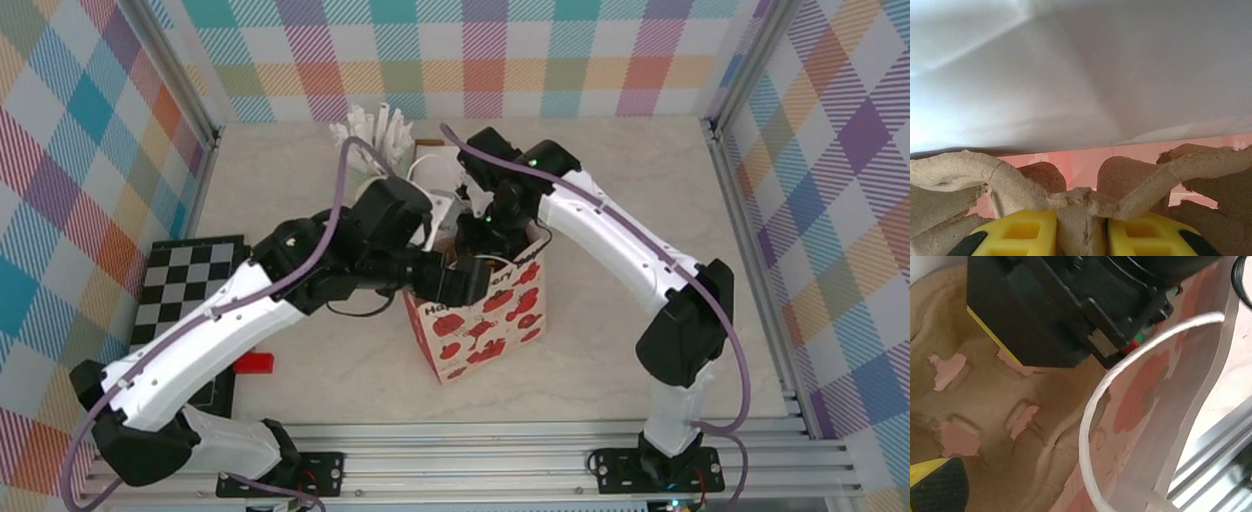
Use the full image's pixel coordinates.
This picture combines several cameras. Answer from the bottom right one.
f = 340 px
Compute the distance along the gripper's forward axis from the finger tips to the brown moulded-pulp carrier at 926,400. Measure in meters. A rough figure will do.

0.06

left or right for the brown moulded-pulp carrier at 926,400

left

